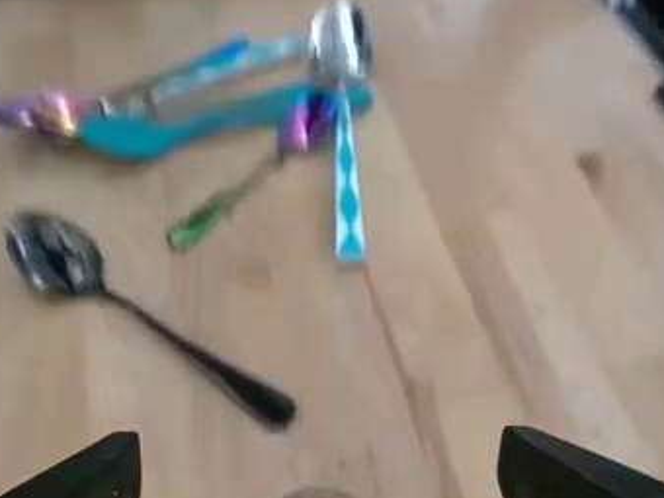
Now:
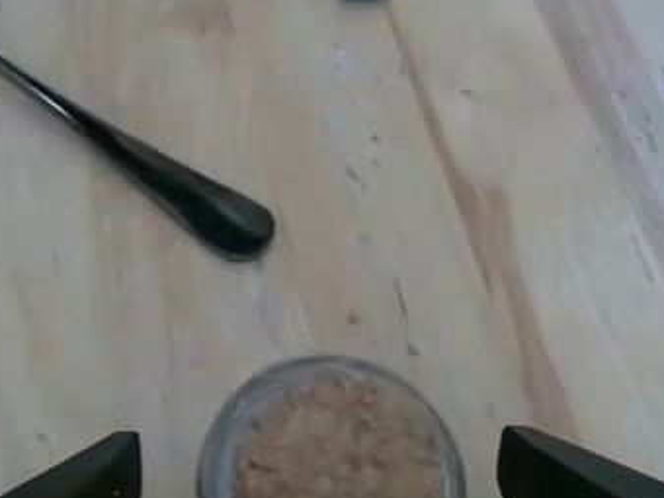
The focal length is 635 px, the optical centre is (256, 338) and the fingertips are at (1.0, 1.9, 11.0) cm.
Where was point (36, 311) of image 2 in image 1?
[158, 459]
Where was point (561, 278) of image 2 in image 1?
[467, 441]
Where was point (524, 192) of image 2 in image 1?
[446, 387]
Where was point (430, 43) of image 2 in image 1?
[390, 294]
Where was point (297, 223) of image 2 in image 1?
[310, 406]
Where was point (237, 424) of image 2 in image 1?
out of view
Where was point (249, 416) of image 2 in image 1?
out of view
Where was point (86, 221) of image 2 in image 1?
[187, 405]
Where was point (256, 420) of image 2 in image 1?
out of view
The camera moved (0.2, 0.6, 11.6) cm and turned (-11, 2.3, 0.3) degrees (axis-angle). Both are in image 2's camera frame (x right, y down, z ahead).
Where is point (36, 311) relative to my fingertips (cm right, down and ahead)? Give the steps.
Match in image 1: (158, 459)
Lens distortion: small
Without the rotation = (158, 459) rotated by (11, -2.3, -0.3) degrees = (134, 337)
Parallax in x = 134 - 36 = 98 px
Pixels from centre = 134 - 256 = -122 px
Depth = (focal length * move right - pixels from centre * move ahead) / parallax = (635 * 0.2 - (-122) * 11.6) / 98 = (127 - (-1415.2)) / 98 = 1542.2 / 98 = 15.7 cm
Right of the camera = (x - centre x) * depth / focal length = (36 - 256) * 15.7 / 635 = -5.4 cm
Down from the camera = (y - centre y) * depth / focal length = (311 - 338) * 15.7 / 635 = -0.7 cm
From the fingertips = (right, down, depth) - fingertips = (-5.4, -0.7, 15.7) - (1.0, 1.9, 11.0) = (-6.4, -2.6, 4.7) cm
Is that point where the fingertips would close? no
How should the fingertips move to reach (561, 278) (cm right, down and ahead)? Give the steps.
Match in image 1: (467, 441)
Lens distortion: small
Without the rotation = (467, 441) rotated by (11, -2.3, -0.3) degrees = (437, 317)
Parallax in x = 437 - 561 = -124 px
Pixels from centre = 437 - 256 = 181 px
Depth = (focal length * move right - pixels from centre * move ahead) / parallax = (635 * 0.2 - 181 * 11.6) / (-124) = (127 - 2099.6) / (-124) = -1972.6 / (-124) = 15.9 cm
Right of the camera = (x - centre x) * depth / focal length = (561 - 256) * 15.9 / 635 = 7.6 cm
Down from the camera = (y - centre y) * depth / focal length = (278 - 338) * 15.9 / 635 = -1.5 cm
From the fingertips = (right, down, depth) - fingertips = (7.6, -1.5, 15.9) - (1.0, 1.9, 11.0) = (6.6, -3.4, 4.9) cm
Is that point where the fingertips would close? no
